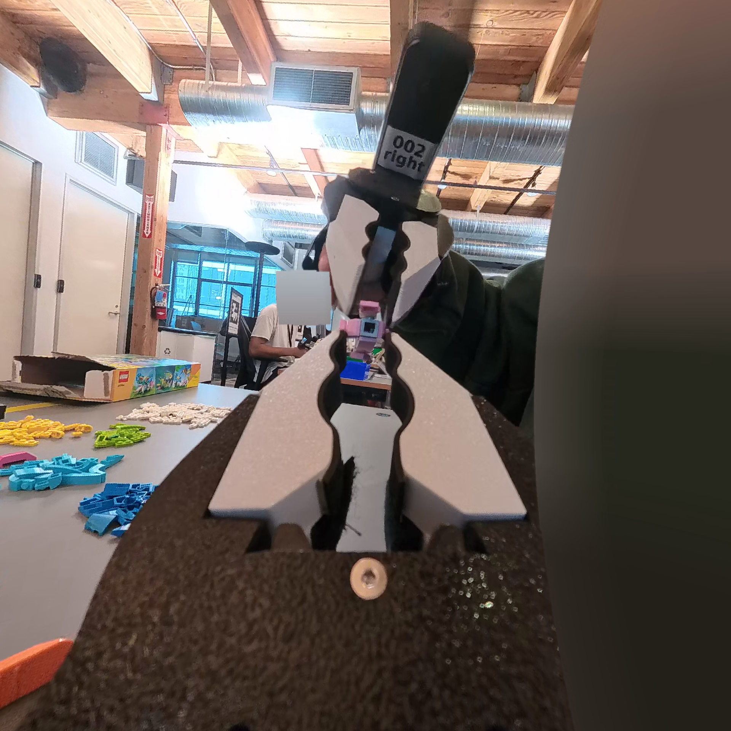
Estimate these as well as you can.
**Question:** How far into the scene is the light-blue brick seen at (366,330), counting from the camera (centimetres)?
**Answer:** 13.7 cm

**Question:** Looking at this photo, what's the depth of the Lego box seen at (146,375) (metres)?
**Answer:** 0.612 m

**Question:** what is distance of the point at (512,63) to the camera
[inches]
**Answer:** 105.1 in

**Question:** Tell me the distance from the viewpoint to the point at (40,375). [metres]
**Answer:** 0.561 m

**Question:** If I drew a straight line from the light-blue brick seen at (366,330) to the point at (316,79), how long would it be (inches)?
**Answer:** 121.4 in

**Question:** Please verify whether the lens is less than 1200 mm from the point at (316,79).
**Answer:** no

